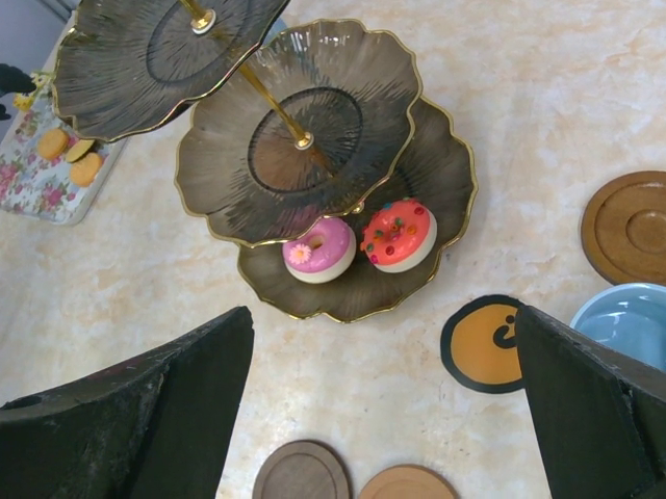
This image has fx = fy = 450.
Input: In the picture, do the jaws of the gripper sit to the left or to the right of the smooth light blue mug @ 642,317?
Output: left
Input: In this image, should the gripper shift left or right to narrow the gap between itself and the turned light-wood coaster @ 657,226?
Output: right
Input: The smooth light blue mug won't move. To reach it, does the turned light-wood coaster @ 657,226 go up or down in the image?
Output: down
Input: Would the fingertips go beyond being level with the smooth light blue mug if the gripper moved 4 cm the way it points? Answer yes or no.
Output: no
